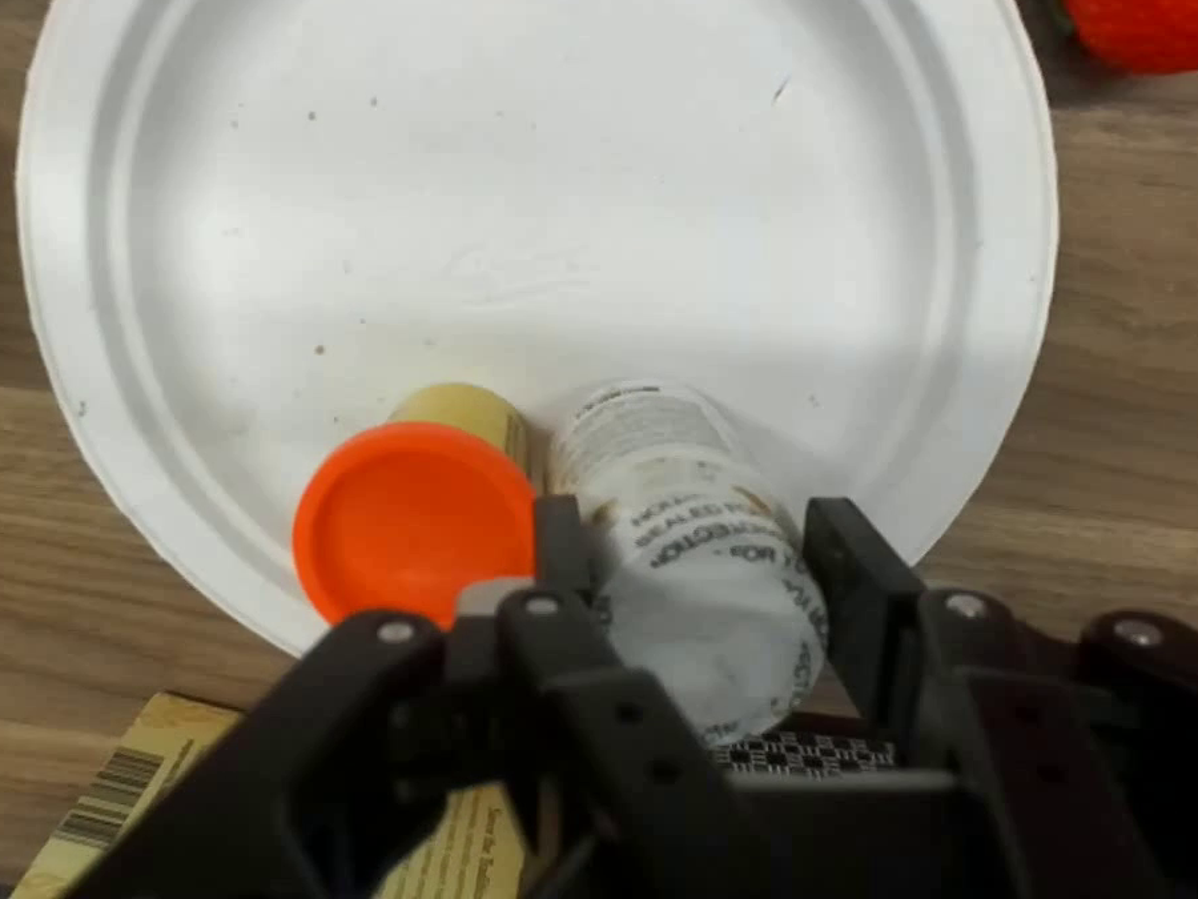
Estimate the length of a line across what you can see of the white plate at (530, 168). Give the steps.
True size ≈ 21.6 cm
Edge pixels: (29, 296), (1048, 296)
Size in pixels = 1048 - 29 = 1019 px
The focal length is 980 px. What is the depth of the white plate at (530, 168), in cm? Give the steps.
Depth = focal length * true size / size in pixels = 980 * 21.6 / 1019 = 20.8 cm
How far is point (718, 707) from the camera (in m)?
0.158
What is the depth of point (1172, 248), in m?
0.211
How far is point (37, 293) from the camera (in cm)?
21.7
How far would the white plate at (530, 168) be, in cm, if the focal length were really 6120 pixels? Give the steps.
Depth = focal length * true size / size in pixels = 6120 * 21.6 / 1019 = 129.7 cm
